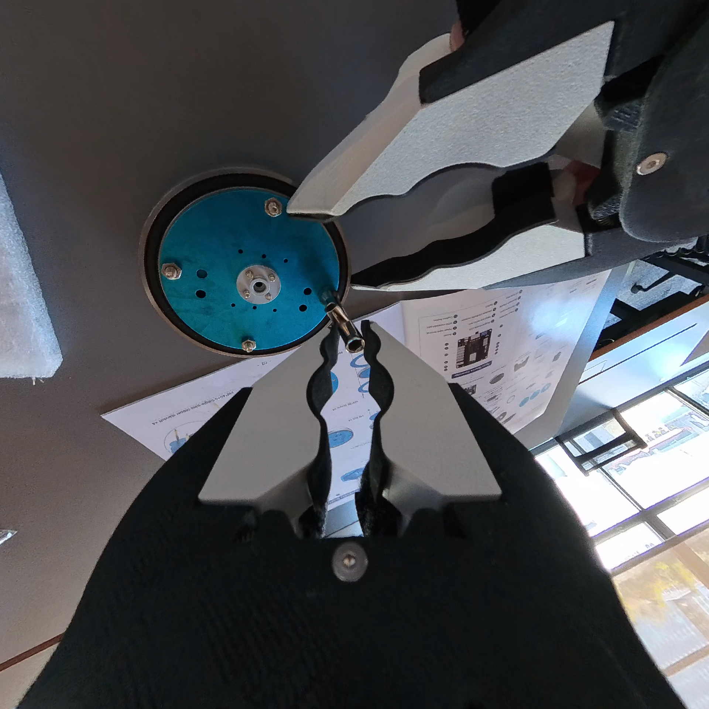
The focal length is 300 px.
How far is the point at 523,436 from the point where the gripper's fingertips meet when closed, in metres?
0.433

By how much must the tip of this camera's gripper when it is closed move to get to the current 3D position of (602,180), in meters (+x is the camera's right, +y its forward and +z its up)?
(0.084, -0.054, 0.045)

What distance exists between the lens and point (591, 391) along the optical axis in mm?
1566

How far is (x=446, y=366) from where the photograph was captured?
0.261 m

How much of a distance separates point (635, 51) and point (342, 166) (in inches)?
2.94

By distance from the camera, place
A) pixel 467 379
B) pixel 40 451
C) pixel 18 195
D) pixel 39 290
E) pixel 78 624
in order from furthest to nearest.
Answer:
pixel 467 379 > pixel 40 451 > pixel 39 290 > pixel 18 195 > pixel 78 624

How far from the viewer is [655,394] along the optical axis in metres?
3.237

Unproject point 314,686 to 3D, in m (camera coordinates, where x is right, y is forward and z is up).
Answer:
(-0.005, 0.038, -0.043)

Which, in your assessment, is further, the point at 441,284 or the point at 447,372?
the point at 447,372

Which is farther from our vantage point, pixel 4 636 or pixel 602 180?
pixel 4 636

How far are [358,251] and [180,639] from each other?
0.171 metres

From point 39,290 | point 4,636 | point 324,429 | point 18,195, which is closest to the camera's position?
point 324,429

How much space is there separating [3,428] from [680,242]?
337 millimetres

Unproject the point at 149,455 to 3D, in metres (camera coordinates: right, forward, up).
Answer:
(-0.156, 0.226, -0.077)

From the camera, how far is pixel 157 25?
0.101m

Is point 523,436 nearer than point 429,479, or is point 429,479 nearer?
point 429,479

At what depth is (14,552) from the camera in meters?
0.244

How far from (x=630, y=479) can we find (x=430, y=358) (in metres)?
3.867

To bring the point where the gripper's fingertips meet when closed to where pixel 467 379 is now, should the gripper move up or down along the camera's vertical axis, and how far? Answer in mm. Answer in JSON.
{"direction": "down", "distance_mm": 37}

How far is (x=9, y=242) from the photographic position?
11.6cm

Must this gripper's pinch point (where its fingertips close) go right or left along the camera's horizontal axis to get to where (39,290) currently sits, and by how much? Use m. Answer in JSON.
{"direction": "left", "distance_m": 0.142}

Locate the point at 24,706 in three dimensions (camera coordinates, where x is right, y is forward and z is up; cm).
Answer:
(-4.4, 4.0, -4.7)

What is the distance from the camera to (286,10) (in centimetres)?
10.8

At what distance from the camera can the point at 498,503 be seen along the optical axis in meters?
0.063

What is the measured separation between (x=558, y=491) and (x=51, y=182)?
0.196 meters

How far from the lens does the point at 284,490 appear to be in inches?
2.59

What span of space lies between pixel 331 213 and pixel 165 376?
0.150 m
